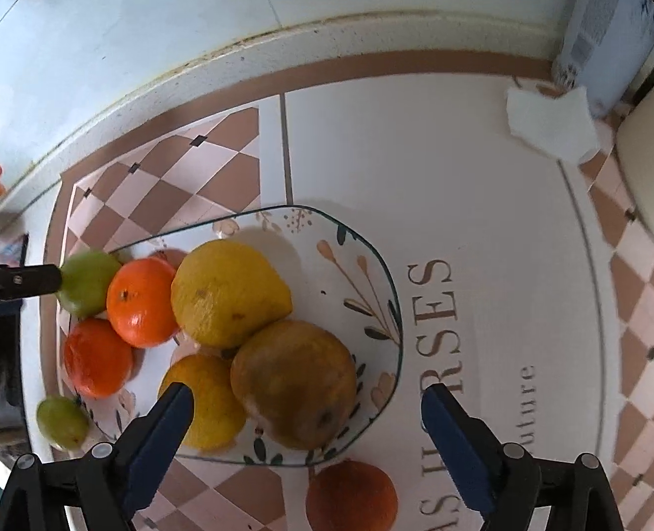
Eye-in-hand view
What's the distance from my viewpoint to the brownish pear at 294,384, in inches?
=> 4.6 in
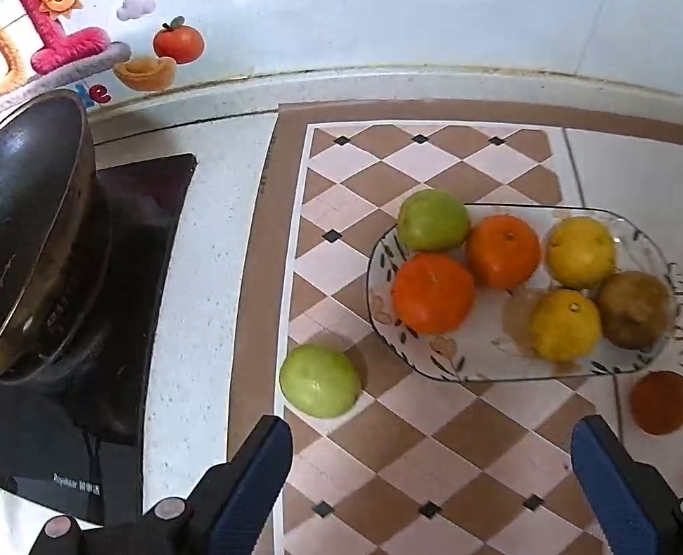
What's the distance from my viewpoint to the loose green fruit at 318,379, in inches?
=> 11.6 in
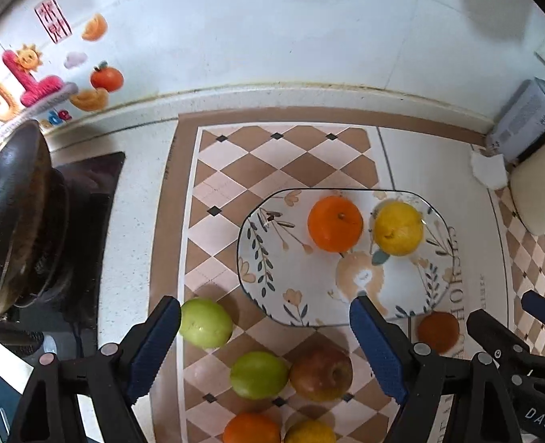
What's the distance from my viewpoint to the point at 416,91, in inches?
=> 12.7 in
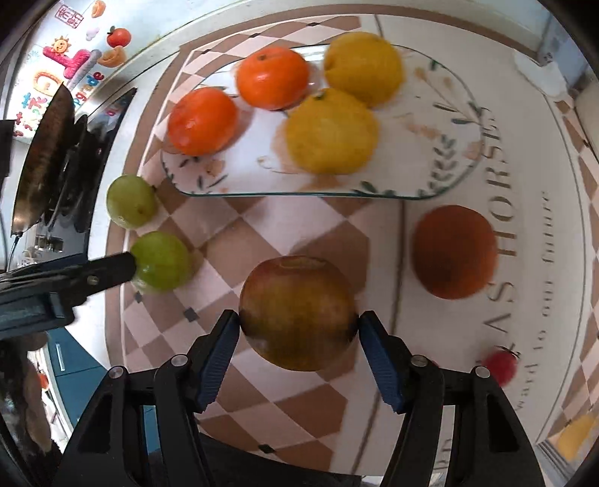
What's the distance from my viewpoint to the reddish-brown apple at 297,313, in inches?
=> 3.5 in
